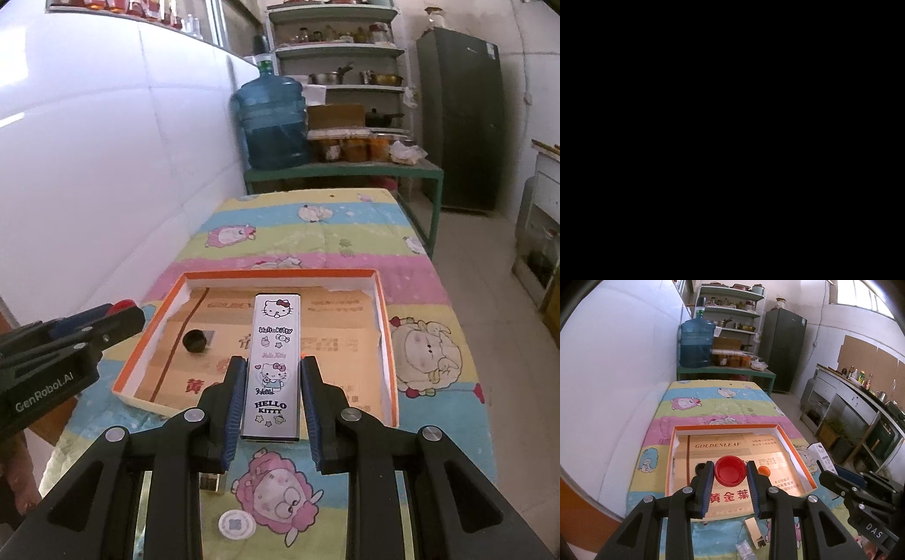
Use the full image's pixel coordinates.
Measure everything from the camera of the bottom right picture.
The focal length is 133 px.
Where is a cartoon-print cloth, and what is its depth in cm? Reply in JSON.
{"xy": [710, 404], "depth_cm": 48.6}
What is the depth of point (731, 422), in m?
0.409
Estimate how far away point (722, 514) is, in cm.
20.0
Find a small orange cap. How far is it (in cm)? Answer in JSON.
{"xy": [764, 470], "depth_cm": 27.0}
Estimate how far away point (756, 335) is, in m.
1.608
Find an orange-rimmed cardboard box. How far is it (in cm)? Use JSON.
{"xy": [724, 426], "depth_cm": 35.1}
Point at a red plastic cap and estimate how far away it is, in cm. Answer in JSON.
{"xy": [730, 473], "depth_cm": 12.3}
